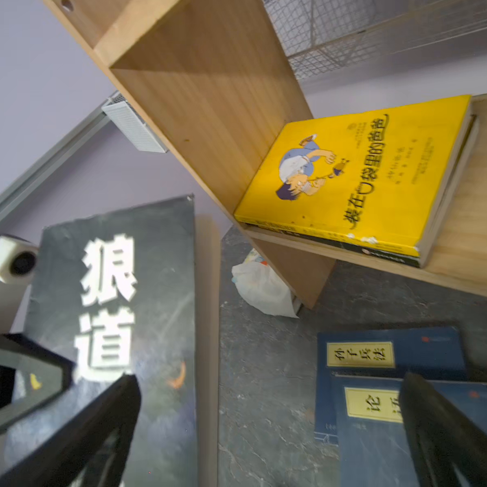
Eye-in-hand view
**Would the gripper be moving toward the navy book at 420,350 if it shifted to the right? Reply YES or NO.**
YES

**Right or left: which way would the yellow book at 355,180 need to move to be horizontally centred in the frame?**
left

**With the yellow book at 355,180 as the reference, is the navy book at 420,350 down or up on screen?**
down

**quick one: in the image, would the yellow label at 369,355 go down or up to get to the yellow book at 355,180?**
up

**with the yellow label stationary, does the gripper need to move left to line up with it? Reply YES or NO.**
NO

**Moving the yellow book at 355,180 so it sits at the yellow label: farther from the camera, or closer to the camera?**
farther

